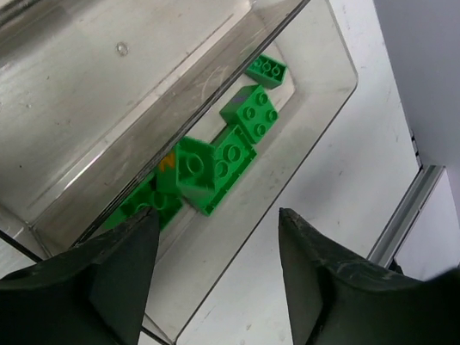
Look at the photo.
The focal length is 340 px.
> Could the fingertips reach the green brick near (235, 152) only by traveling more than 0.23 metres in a straight line? True or false?
false
> Would the gripper's fingertips need to travel more than 0.2 metres in a straight line to reach the green lego near (250, 111)? True or false?
false
